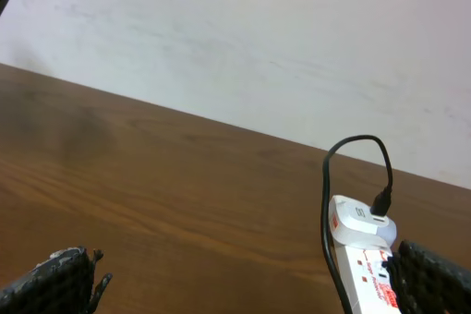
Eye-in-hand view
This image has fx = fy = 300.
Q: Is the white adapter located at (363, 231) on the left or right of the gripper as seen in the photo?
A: Easy: right.
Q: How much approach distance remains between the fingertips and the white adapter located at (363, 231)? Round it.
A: Estimated 20 centimetres.
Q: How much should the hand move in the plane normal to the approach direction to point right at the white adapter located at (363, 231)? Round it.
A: It's 14 centimetres right and 13 centimetres down.
